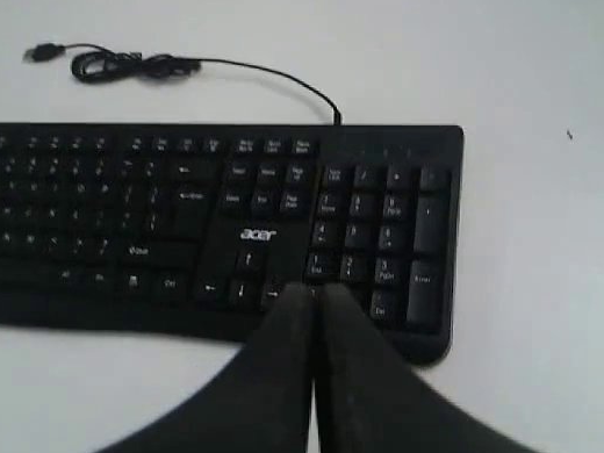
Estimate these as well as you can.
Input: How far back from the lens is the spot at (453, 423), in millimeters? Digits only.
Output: 68
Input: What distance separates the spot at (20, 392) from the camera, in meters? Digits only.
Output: 0.357
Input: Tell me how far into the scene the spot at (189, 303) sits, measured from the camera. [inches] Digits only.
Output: 13.2
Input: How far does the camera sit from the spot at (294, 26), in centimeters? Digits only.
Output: 43.8
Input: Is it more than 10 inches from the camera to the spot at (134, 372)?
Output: Yes
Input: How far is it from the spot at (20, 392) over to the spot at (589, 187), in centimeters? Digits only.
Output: 35.4
